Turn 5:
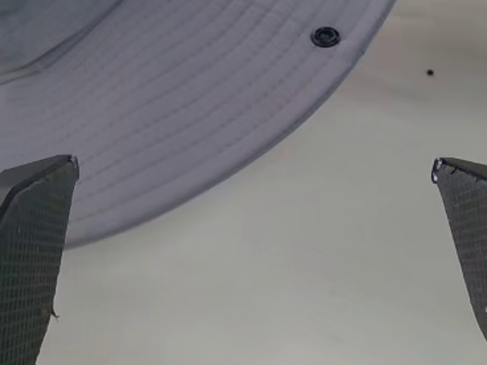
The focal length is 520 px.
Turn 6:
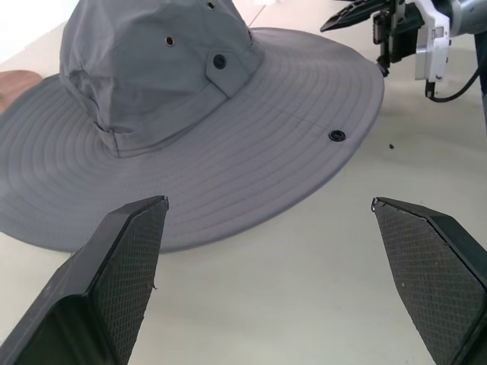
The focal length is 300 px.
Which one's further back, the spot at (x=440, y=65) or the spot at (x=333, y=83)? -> The spot at (x=440, y=65) is further away.
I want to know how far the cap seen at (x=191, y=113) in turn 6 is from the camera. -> Estimated at 21.8 cm.
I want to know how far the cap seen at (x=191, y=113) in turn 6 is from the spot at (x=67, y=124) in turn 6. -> Straight line: 10.5 cm.
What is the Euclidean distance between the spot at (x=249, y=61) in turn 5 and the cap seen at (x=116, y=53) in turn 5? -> I'd say 5.4 cm.
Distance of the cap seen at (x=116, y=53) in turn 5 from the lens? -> Its depth is about 18.6 cm.
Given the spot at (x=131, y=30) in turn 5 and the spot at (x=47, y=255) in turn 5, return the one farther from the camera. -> I think the spot at (x=131, y=30) in turn 5.
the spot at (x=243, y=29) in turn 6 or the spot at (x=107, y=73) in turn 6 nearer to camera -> The spot at (x=107, y=73) in turn 6, it seems.
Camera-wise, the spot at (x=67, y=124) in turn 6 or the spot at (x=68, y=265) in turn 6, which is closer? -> The spot at (x=68, y=265) in turn 6 is nearer.
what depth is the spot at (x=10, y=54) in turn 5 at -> That's 19.6 cm.
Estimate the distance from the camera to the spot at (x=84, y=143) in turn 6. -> The camera is 22.7 cm from the spot at (x=84, y=143) in turn 6.
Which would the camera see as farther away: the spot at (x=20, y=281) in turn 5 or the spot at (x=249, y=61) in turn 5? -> Looks like the spot at (x=249, y=61) in turn 5.
